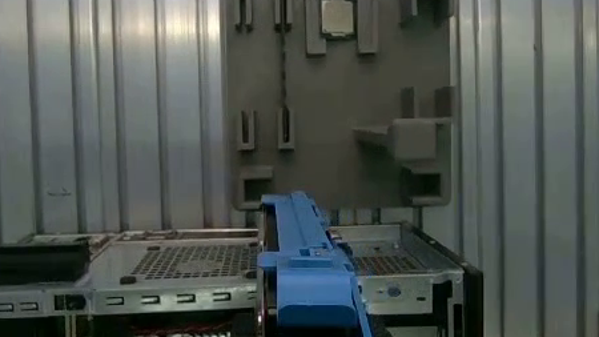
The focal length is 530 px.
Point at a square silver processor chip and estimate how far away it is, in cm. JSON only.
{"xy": [336, 9], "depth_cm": 47.8}
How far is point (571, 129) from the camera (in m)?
0.50
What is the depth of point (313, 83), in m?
0.49
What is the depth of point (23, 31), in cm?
49.0
